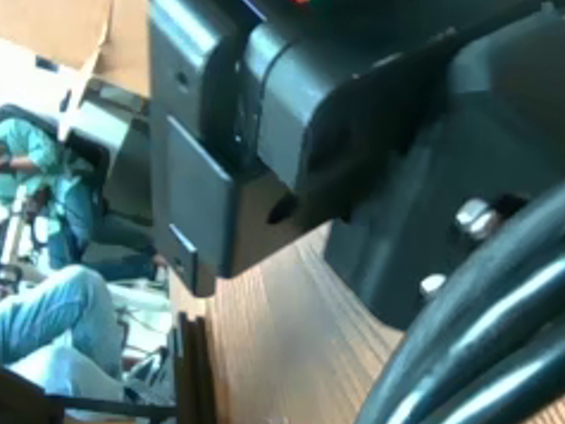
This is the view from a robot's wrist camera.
**does the surface at (437, 208) exceed 6 cm in distance from the camera
Yes or no?**
Yes.

**Of the two, the surface at (387, 213) and the surface at (330, 303), which is closest to the camera?**
Out of the surface at (387, 213) and the surface at (330, 303), closest to the camera is the surface at (387, 213).

**What's the depth of the surface at (172, 337) in this frame? A rough figure will do.**
The distance between the lens and the surface at (172, 337) is 56 cm.

**Which has the larger depth value, the surface at (206, 394) or the surface at (539, 372)?**
When the surface at (206, 394) and the surface at (539, 372) are compared by camera distance, the farther is the surface at (206, 394).

